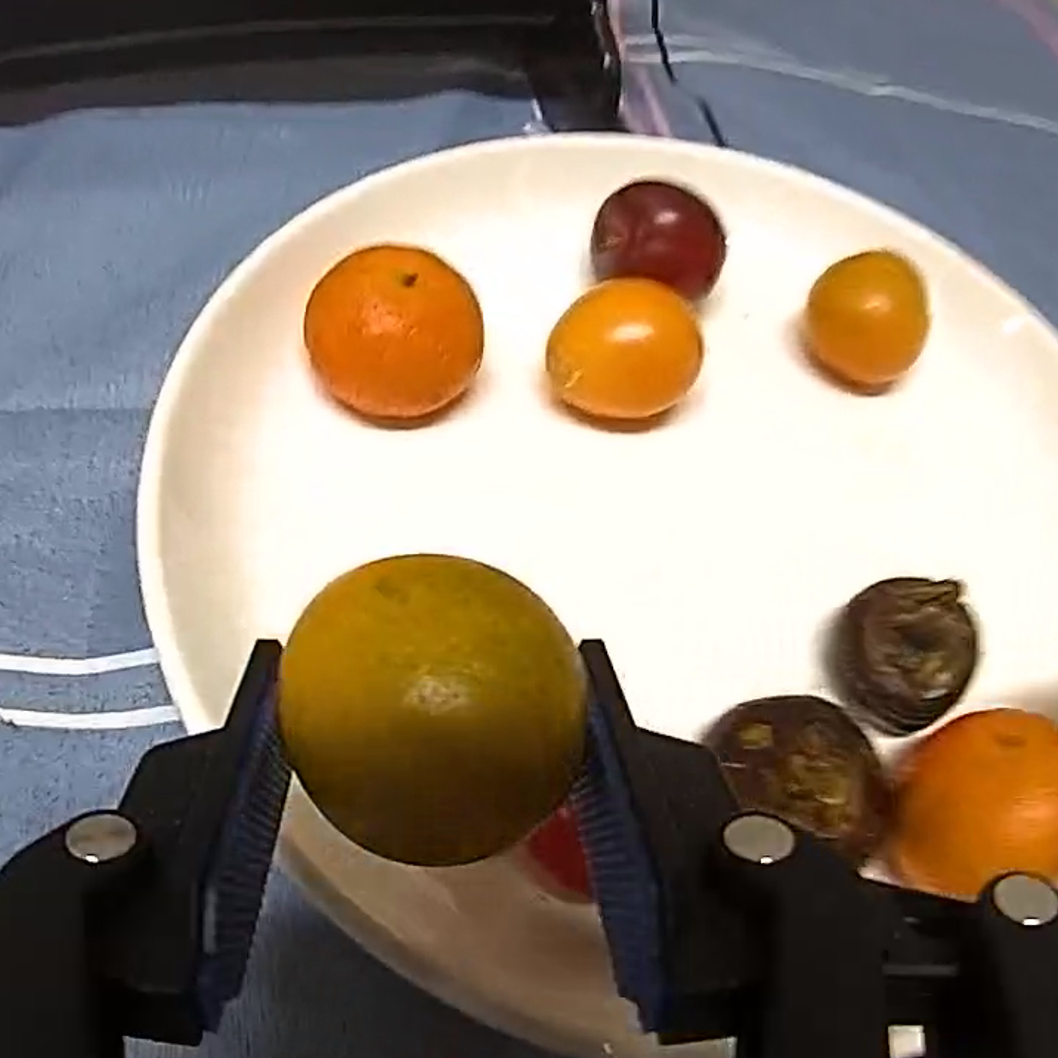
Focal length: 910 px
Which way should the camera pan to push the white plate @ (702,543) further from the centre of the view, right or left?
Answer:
Left
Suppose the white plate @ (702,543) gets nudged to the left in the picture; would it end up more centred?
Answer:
Yes
